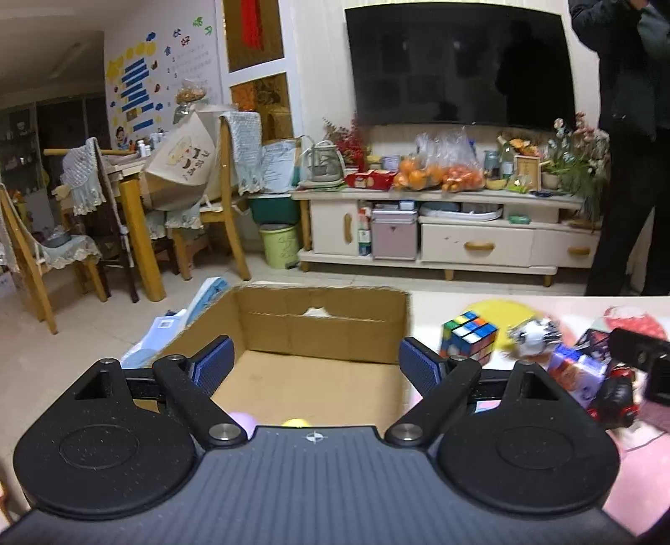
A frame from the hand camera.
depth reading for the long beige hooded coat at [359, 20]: Long beige hooded coat not visible.
